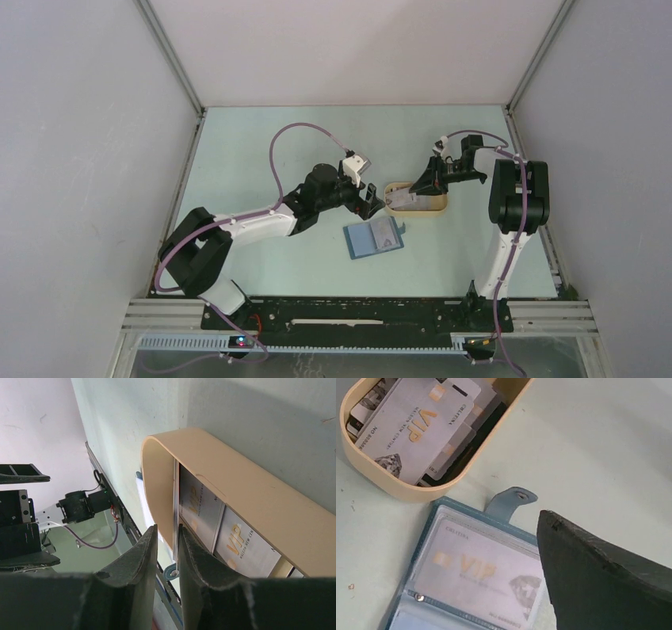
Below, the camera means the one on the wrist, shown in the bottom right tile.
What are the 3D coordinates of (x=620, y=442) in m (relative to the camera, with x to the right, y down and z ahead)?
(0.110, -0.060, 0.383)

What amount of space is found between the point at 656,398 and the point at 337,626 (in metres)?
0.379

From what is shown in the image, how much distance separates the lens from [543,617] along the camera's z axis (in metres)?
0.302

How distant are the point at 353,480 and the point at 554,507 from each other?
170 millimetres

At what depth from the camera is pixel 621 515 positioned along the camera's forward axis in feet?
1.178

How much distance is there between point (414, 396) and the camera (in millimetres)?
282

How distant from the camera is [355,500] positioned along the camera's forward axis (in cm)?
26.7

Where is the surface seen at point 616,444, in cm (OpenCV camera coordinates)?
(10.6, -5.8, 38.1)

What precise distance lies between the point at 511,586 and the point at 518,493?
0.220 feet

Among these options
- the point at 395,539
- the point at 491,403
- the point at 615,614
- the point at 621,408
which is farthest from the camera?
the point at 621,408

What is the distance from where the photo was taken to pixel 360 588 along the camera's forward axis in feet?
0.831

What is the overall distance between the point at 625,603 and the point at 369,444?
0.221 m

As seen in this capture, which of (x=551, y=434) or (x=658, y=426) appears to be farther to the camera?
(x=658, y=426)

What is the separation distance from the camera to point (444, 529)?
0.269 meters

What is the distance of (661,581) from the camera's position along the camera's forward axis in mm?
87

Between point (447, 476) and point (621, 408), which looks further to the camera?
point (621, 408)

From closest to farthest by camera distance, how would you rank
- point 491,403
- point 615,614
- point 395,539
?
point 615,614, point 395,539, point 491,403

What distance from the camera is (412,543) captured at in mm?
276

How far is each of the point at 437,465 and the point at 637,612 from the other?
0.705 feet

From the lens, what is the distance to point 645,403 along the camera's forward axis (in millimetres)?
412

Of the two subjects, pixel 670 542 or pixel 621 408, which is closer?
pixel 670 542

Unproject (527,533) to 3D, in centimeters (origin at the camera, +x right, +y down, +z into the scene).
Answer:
(1.7, 2.3, 31.1)

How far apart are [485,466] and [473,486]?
0.023 meters
